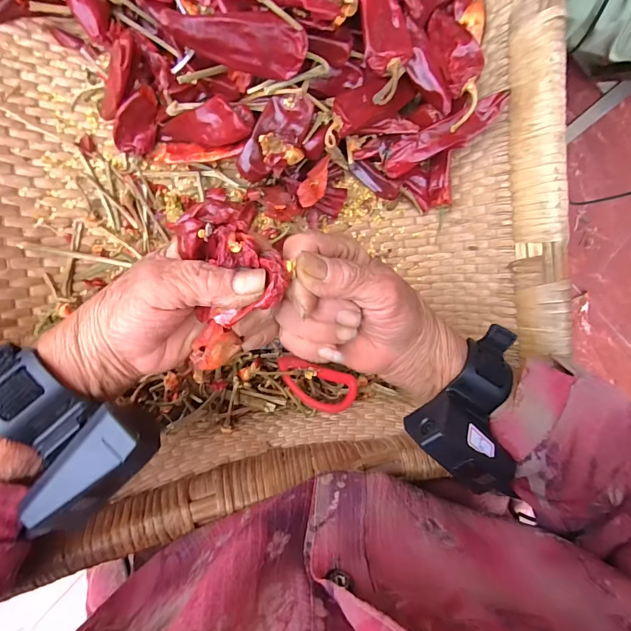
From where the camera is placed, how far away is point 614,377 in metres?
0.914

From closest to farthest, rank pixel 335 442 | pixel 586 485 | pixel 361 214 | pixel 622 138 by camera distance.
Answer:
pixel 586 485, pixel 335 442, pixel 361 214, pixel 622 138

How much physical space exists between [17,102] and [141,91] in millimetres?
99

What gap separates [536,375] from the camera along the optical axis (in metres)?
0.246

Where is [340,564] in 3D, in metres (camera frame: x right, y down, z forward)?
(0.013, 0.133, 0.198)

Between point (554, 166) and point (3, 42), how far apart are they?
1.412ft

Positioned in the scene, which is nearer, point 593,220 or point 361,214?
point 361,214

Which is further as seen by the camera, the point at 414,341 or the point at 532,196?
the point at 532,196

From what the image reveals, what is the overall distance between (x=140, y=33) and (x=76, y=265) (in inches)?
7.24

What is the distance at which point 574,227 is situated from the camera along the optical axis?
94.8 centimetres

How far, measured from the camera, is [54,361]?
7.54 inches

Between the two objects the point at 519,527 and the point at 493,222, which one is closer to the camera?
the point at 519,527

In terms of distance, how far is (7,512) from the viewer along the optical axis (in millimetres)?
188

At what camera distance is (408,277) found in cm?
37.6

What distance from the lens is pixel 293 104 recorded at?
283 mm

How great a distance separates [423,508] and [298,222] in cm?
25.9

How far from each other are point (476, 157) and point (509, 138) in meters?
0.030

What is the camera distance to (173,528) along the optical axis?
0.789ft

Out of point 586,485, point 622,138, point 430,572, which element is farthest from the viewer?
point 622,138

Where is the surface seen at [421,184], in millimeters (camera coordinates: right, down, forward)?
(100, -124, 350)

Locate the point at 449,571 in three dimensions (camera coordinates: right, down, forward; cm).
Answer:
(7.3, 14.0, 20.2)

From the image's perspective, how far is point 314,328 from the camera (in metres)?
0.209

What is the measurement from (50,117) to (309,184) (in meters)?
0.212
